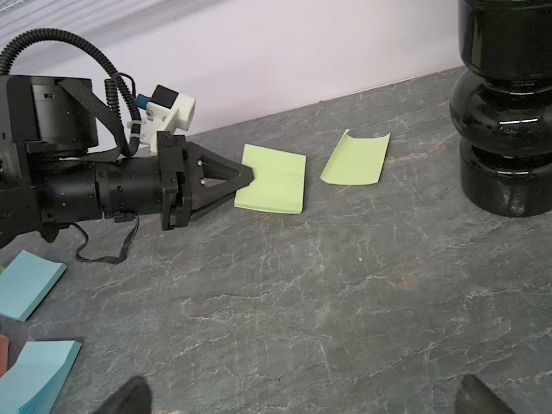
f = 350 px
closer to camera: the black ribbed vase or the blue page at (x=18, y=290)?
the black ribbed vase

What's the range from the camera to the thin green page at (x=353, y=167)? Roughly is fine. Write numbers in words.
four hundred eighteen millimetres

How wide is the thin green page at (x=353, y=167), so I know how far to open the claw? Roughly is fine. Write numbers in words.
sixty-eight millimetres

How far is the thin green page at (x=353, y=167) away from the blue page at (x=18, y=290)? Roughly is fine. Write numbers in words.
four hundred sixty-one millimetres

